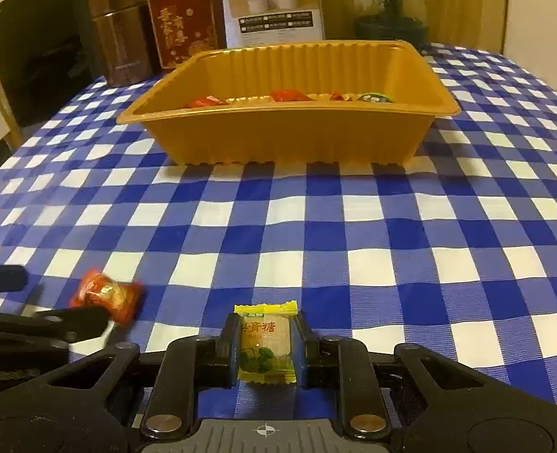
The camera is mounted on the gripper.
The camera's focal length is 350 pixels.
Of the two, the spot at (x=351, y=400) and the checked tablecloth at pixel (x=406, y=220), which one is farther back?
The checked tablecloth at pixel (x=406, y=220)
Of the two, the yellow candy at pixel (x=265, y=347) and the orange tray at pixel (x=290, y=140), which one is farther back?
The orange tray
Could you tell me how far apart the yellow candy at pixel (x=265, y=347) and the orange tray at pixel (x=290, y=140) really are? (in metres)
0.189 m
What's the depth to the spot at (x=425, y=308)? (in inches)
7.0 in
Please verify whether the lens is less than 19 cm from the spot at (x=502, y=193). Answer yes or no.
No
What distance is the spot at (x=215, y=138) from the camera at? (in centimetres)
28.1 cm
